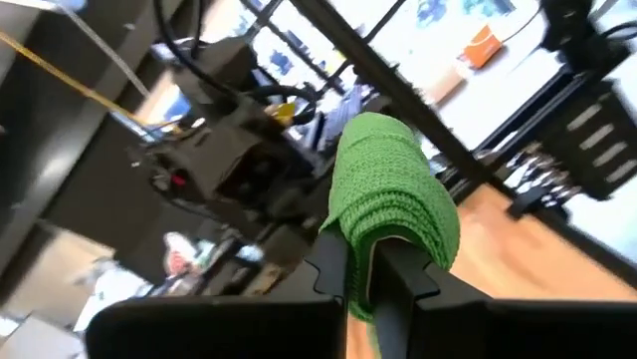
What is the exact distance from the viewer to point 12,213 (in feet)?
10.617

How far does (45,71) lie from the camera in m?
2.742

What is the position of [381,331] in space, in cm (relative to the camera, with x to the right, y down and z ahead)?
(1.5, 3.7, 7.9)

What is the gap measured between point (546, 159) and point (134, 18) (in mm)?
3054

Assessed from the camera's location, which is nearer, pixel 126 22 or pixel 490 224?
pixel 490 224

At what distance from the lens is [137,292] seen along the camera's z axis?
362.3cm

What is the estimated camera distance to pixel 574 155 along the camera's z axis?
1.697 ft

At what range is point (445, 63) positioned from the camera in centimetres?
279.8

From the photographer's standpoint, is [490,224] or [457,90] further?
[457,90]

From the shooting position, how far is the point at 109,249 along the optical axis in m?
3.447

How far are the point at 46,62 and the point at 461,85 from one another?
353.7 centimetres

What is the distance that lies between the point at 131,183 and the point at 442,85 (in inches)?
122.70

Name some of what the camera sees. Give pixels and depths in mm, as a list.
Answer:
- thick roll (392, 203): 91 mm

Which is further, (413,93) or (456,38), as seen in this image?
(456,38)

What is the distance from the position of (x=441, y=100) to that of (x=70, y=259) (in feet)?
13.667

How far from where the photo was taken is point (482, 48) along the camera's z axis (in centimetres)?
253.6

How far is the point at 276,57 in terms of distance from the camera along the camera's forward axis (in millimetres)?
2859

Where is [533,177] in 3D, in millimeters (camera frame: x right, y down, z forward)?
(359, -10, 538)
